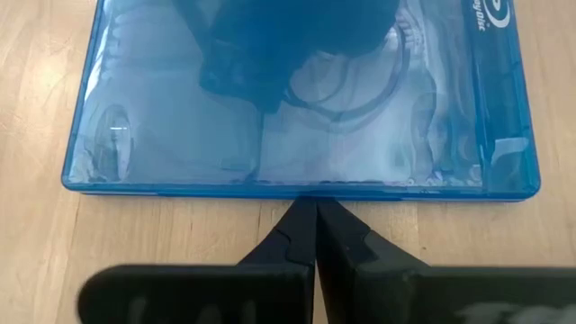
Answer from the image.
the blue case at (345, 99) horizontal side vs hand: right
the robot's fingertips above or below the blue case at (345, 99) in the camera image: below
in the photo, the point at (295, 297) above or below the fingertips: below
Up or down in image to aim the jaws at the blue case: up
